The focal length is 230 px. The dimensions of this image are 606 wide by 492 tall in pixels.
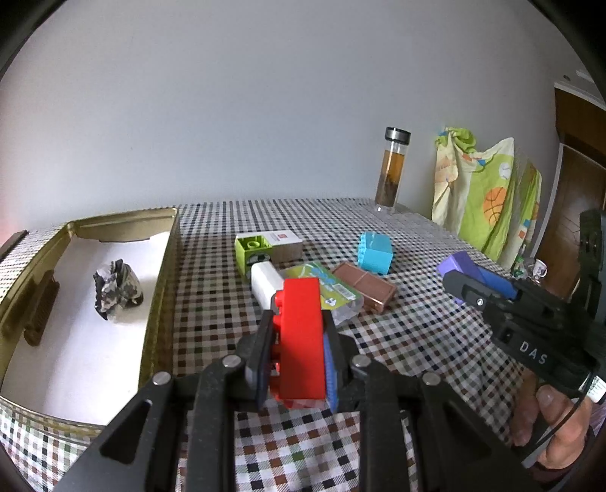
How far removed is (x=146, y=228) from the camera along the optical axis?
27.6 cm

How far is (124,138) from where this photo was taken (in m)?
0.329

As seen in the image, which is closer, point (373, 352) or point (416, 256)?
point (373, 352)

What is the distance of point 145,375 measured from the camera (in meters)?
0.089

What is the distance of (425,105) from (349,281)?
0.666 m

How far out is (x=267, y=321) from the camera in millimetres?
105

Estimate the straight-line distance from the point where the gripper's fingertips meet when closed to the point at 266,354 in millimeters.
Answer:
47

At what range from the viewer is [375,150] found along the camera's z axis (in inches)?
21.65

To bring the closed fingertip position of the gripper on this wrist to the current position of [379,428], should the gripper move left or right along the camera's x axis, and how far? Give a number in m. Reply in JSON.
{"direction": "right", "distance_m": 0.023}

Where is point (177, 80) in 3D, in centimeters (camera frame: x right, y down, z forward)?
(-23.6, -35.3, 31.2)

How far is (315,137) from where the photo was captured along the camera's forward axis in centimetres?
48.2

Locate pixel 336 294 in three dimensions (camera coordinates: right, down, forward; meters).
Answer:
(0.037, 0.032, 0.203)

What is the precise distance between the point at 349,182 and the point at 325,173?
0.077 metres

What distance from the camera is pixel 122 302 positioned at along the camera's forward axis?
0.160 meters

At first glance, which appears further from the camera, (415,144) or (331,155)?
(415,144)

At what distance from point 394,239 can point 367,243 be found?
138mm

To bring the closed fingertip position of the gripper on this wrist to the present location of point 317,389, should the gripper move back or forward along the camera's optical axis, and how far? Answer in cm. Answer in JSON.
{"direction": "back", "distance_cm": 4.5}

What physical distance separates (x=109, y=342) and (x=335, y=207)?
0.495 metres

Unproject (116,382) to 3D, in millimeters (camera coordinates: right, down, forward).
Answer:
(-129, 89, 110)

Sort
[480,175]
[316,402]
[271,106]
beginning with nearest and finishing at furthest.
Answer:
[316,402]
[271,106]
[480,175]

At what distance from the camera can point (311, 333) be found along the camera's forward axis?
0.330 feet

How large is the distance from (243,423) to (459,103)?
101.4 centimetres

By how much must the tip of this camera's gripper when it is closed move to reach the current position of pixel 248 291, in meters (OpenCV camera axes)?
(-0.049, -0.001, 0.102)

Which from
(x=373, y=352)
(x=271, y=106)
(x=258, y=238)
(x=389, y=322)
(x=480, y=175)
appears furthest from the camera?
(x=480, y=175)

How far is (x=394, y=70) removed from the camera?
43.4 cm

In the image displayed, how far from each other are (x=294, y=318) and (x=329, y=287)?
0.111 meters
